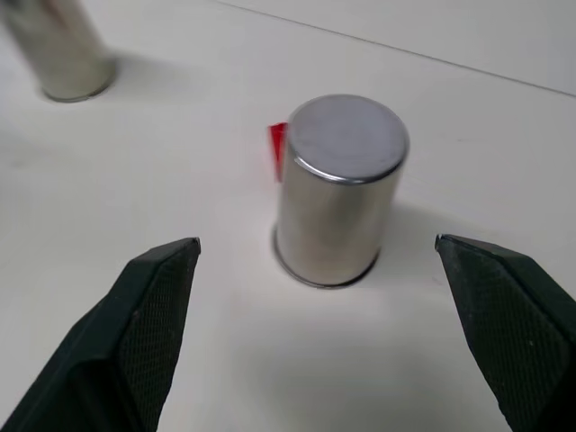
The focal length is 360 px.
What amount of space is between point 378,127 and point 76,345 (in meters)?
0.12

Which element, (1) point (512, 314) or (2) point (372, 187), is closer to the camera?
(1) point (512, 314)

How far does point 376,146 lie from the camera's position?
13.3cm

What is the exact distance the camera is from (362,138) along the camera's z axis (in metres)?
0.14

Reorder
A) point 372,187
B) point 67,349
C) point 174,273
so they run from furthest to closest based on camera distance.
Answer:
point 372,187 > point 174,273 > point 67,349

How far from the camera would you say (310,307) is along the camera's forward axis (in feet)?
0.55

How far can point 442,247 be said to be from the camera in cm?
10.1

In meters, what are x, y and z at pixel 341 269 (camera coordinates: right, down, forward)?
(0.027, 0.025, 0.166)

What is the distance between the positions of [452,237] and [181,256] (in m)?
0.07

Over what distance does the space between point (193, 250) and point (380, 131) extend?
0.278 ft

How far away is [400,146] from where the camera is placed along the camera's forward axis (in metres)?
0.13

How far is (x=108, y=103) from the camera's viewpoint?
0.843 ft

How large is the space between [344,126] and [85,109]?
205mm

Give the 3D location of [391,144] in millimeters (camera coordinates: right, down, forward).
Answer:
(41, -27, 134)

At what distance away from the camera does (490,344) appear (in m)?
0.08

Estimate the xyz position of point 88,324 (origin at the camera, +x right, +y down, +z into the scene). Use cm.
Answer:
(-3.4, 1.9, 6.1)

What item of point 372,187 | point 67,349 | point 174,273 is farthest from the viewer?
point 372,187

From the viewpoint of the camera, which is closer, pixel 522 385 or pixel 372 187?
pixel 522 385

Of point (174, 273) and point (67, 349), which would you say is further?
point (174, 273)

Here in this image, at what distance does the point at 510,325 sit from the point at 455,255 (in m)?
0.03

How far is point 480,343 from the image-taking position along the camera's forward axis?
0.08 meters

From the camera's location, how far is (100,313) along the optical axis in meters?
0.06

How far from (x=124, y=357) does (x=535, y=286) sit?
76 mm
